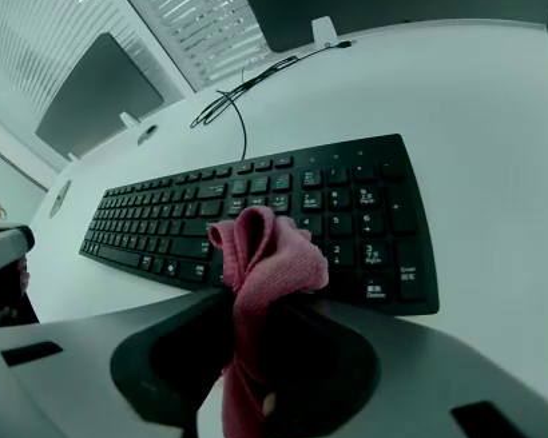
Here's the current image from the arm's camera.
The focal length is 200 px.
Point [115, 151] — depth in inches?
about 17.8 inches
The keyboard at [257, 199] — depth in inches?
about 6.3 inches
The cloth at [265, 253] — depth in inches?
about 4.1 inches
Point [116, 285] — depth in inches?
about 8.1 inches
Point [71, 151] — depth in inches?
about 24.2 inches
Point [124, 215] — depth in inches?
about 9.0 inches
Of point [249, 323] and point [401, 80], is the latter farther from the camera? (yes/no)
yes
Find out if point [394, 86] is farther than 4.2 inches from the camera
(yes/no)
yes
